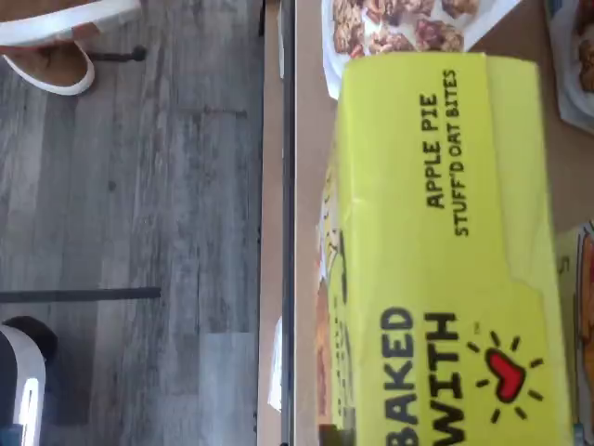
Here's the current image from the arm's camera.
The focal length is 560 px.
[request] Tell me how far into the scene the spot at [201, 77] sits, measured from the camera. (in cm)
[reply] 109.7 centimetres
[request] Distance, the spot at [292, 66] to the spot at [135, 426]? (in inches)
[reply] 30.3 inches
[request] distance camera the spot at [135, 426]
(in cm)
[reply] 91.2 centimetres
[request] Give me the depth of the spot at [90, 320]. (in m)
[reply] 0.951 metres
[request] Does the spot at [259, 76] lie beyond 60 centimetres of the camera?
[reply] Yes
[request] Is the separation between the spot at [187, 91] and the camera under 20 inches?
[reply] No
